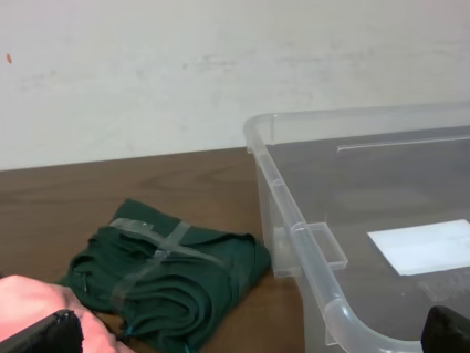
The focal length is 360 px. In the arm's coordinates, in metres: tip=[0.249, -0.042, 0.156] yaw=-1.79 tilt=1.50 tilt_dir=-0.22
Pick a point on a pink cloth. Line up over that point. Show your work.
Pink cloth: at (17, 300)
Where the gripper would land: below the image
Gap right in the image ≈ -0.158 m
Gap up in the image ≈ 0.112 m
Image right, in the arm's axes = (cos(yaw), sin(yaw)) = (cos(-1.79), sin(-1.79)) = (-0.217, -0.976)
Image up, in the arm's axes = (-sin(yaw), cos(yaw)) = (0.976, -0.217)
Move = gap right × image right + gap up × image up = -0.158 × (-0.217, -0.976) + 0.112 × (0.976, -0.217) = (0.144, 0.130) m
New position = tip + move = (0.249, -0.042) + (0.144, 0.130) = (0.393, 0.088) m
Length of the move = √(0.144² + 0.130²) = 0.194 m
Lined up to begin with (within 0.02 m)? 0.194 ≥ 0.02, so no
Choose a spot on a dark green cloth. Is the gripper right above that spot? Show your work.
Dark green cloth: at (181, 297)
Where the gripper would land: below the image
Gap right in the image ≈ -0.046 m
Gap up in the image ≈ 0.123 m
Image right, in the arm's axes = (cos(yaw), sin(yaw)) = (cos(-1.79), sin(-1.79)) = (-0.217, -0.976)
Image up, in the arm's axes = (-sin(yaw), cos(yaw)) = (0.976, -0.217)
Move = gap right × image right + gap up × image up = -0.046 × (-0.217, -0.976) + 0.123 × (0.976, -0.217) = (0.130, 0.018) m
New position = tip + move = (0.249, -0.042) + (0.130, 0.018) = (0.379, -0.024) m
Length of the move = √(0.130² + 0.018²) = 0.131 m
Lined up (within 0.02 m)? 0.131 ≥ 0.02, so no
